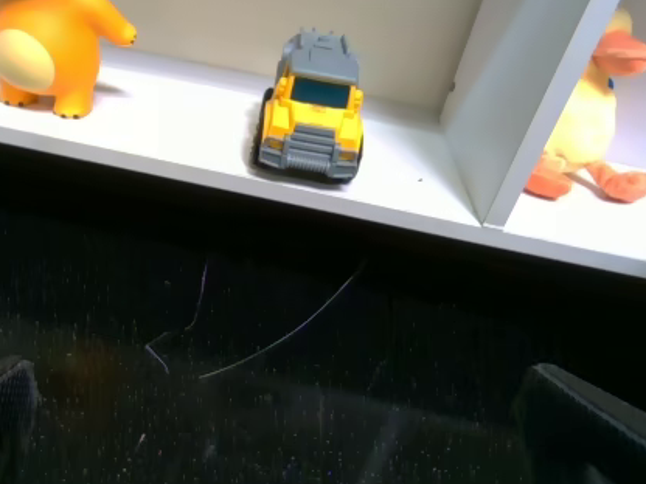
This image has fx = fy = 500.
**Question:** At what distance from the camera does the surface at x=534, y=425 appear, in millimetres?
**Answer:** About 100 millimetres from the camera.

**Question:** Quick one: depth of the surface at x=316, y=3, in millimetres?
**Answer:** Roughly 415 millimetres.

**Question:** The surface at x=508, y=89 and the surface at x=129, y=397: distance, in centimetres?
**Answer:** Approximately 27.5 centimetres.

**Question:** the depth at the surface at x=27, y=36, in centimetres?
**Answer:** 26.6 centimetres or so.

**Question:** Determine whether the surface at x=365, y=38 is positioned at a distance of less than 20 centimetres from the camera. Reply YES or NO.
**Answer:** NO

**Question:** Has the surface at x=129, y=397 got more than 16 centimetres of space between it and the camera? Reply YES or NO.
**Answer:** YES

